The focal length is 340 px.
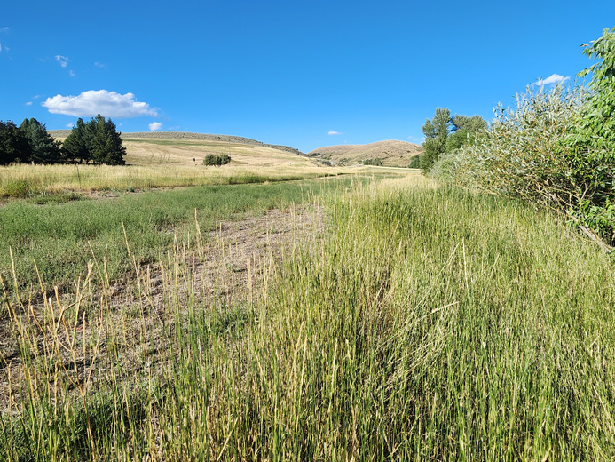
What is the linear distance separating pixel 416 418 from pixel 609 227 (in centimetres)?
548

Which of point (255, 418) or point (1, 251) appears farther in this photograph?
point (1, 251)

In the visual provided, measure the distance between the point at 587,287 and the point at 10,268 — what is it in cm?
709

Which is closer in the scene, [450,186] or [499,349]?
[499,349]

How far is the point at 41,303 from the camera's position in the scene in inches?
169

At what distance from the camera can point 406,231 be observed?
15.0 feet

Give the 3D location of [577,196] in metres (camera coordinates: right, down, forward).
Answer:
(4.72, -0.59, 5.63)

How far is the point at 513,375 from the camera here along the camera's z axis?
5.23 ft

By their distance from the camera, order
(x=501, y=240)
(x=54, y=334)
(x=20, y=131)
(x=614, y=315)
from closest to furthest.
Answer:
(x=54, y=334) → (x=614, y=315) → (x=501, y=240) → (x=20, y=131)

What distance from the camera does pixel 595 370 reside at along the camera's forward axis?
5.87ft

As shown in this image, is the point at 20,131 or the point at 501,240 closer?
the point at 501,240

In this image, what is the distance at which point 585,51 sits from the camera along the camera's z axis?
4496 millimetres

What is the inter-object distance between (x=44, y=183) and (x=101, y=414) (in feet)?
66.3

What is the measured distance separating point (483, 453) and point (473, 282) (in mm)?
1290

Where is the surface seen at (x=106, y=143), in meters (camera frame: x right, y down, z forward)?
(-27.35, -12.02, 49.18)

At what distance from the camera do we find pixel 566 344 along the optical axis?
1.99 meters

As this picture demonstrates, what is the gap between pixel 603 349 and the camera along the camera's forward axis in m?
2.00

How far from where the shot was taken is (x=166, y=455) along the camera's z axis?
1.47 metres

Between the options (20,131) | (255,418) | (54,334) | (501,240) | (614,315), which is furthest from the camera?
(20,131)

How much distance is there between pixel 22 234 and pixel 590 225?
32.4 feet

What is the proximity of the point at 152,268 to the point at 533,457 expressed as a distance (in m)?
5.27

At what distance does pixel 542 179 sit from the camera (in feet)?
21.7

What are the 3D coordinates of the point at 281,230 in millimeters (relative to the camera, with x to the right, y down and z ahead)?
(-538, -7, 7980)
